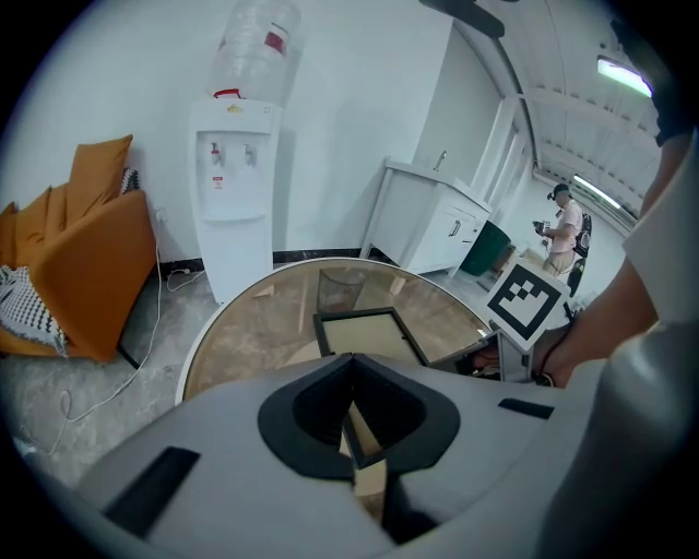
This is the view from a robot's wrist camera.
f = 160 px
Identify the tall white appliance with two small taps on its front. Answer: It is a water dispenser.
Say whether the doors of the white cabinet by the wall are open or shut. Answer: The cabinet doors are shut.
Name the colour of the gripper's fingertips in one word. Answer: Black
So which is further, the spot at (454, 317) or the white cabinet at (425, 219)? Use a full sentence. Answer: Comparing the white cabinet at (425, 219) and the spot at (454, 317), the more distant object is the white cabinet at (425, 219).
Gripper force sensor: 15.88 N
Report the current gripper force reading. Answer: 15.88 N
